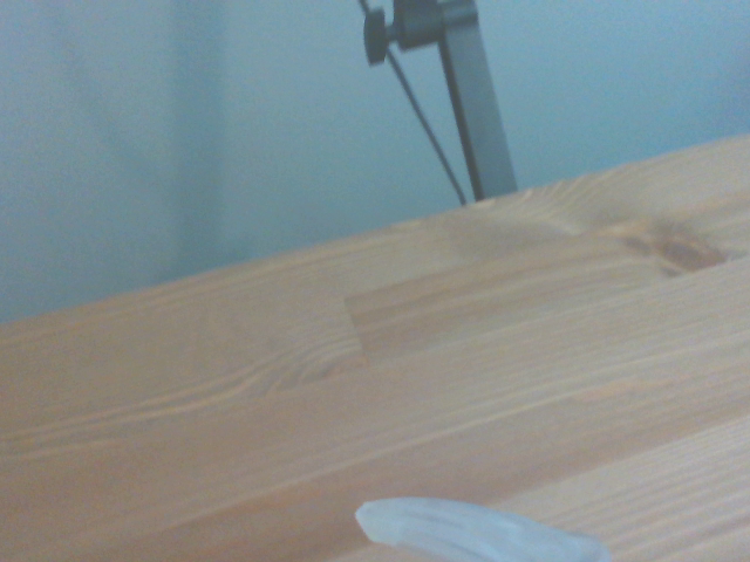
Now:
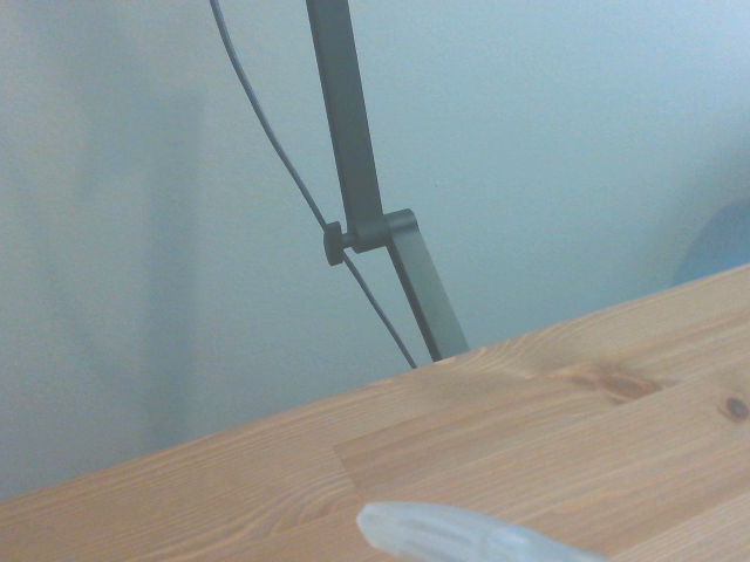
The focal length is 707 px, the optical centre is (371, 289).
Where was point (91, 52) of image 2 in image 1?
out of view
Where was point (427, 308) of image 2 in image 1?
[473, 130]
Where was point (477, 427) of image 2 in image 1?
[505, 291]
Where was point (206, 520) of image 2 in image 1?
[204, 369]
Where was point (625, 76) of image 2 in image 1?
out of view
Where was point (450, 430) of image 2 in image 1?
[475, 291]
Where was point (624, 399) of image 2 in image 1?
[679, 271]
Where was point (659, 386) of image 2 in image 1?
[724, 258]
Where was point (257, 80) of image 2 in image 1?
out of view
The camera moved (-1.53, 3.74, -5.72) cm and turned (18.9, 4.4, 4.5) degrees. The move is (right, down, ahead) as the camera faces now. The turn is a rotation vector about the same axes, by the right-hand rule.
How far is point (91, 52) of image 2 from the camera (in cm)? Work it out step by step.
Match in image 1: out of view, so can't triangulate
Depth: about 58.5 cm
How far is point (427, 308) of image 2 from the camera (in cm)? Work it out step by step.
Match in image 1: (473, 130)
Lens distortion: small
Corrected for the turn = (473, 130) rotated by (-18.9, -4.4, -4.5) degrees = (413, 361)
Parallax in y = 361 - 308 = 53 px
Pixels from centre = 361 - 289 = 72 px
Depth = (focal length * move down - pixels from centre * move ahead) / parallax = (707 * 3.74 - 72 * (-5.72)) / 53 = (2644.18 - (-411.84)) / 53 = 3056.02 / 53 = 57.7 cm
